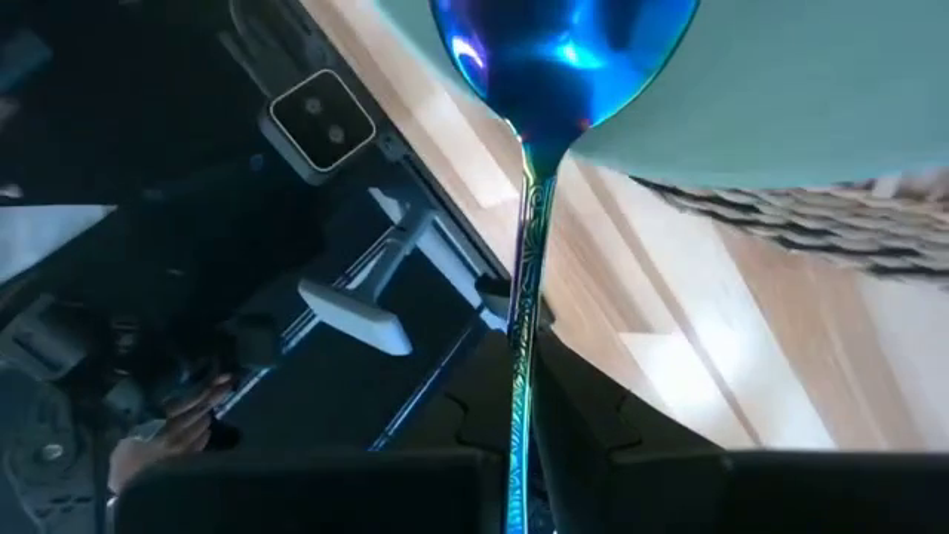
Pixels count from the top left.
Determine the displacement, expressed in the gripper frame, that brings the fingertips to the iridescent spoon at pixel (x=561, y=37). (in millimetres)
4 mm to the right, 64 mm up and 7 mm back, gripper frame.
